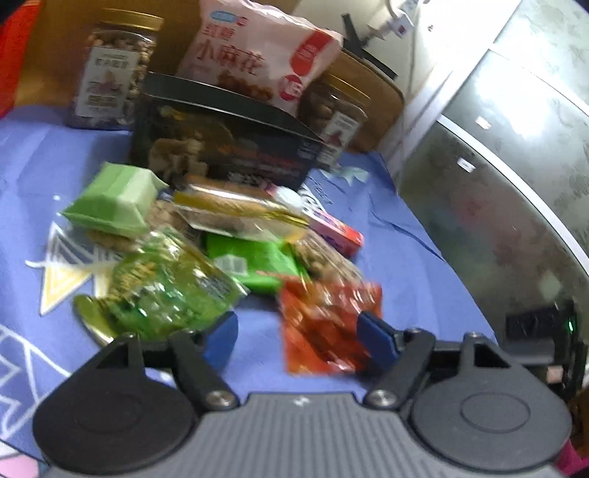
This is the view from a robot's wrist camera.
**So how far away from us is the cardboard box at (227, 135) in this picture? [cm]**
22.1 centimeters

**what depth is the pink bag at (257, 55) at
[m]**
0.298 meters

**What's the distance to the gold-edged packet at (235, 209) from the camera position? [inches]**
7.1 inches

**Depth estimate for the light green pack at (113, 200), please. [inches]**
5.4 inches

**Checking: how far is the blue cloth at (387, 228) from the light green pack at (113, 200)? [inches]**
14.7 inches

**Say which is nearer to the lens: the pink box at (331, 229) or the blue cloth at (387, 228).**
the pink box

